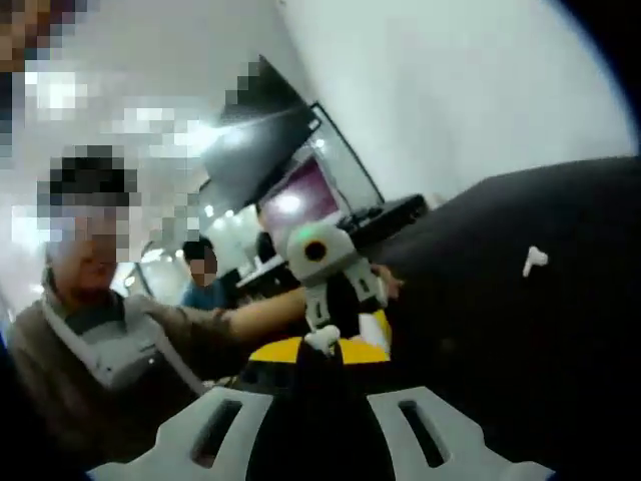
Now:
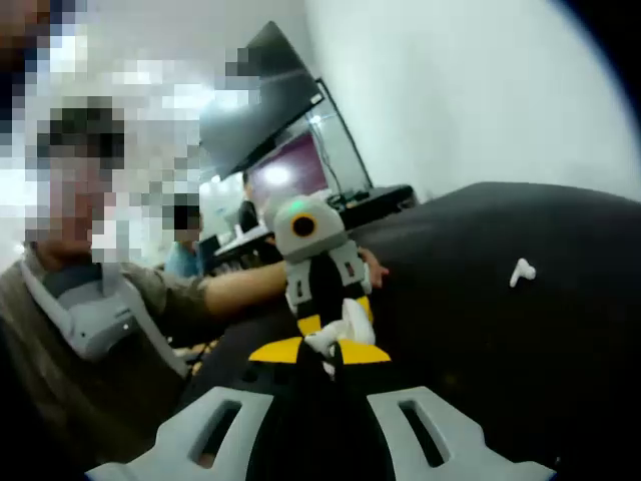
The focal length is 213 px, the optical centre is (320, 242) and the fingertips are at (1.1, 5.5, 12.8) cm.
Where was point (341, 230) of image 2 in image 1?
[352, 250]
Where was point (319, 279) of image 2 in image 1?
[336, 298]
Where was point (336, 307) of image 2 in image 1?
[354, 323]
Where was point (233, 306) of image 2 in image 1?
[257, 333]
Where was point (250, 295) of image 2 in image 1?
[273, 321]
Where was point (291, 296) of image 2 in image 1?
[311, 317]
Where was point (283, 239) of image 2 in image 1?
[298, 265]
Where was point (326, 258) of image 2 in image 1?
[341, 277]
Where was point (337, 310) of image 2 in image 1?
[355, 326]
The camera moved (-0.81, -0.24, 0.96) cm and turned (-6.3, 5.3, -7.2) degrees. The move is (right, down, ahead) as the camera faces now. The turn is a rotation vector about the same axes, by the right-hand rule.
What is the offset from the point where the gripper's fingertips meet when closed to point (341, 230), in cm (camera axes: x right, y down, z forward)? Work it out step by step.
Match in image 1: (352, 250)
Lens distortion: small
Corrected for the turn = (352, 250) rotated by (6.3, -5.3, 7.2) degrees = (332, 229)
Parallax in x = 332 - 341 = -9 px, too small to triangulate
Depth by eye: about 22.6 cm
Right of the camera = (x - centre x) * depth / focal length = (341 - 320) * 22.6 / 213 = 2.2 cm
Down from the camera = (y - centre y) * depth / focal length = (230 - 242) * 22.6 / 213 = -1.3 cm
Offset = (right, down, depth) - fingertips = (2.2, -1.3, 22.6) - (1.1, 5.5, 12.8) = (1.1, -6.8, 9.8) cm
Between the fingers? no
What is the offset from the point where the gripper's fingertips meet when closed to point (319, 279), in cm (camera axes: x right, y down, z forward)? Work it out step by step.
Match in image 1: (336, 298)
Lens distortion: small
Corrected for the turn = (336, 298) rotated by (6.3, -5.3, 7.2) degrees = (311, 274)
Parallax in x = 311 - 319 = -8 px, too small to triangulate
Depth by eye: about 21.3 cm
Right of the camera = (x - centre x) * depth / focal length = (319 - 320) * 21.3 / 213 = -0.1 cm
Down from the camera = (y - centre y) * depth / focal length = (279 - 242) * 21.3 / 213 = 3.7 cm
Offset = (right, down, depth) - fingertips = (-0.1, 3.7, 21.3) - (1.1, 5.5, 12.8) = (-1.2, -1.8, 8.5) cm
Between the fingers? no
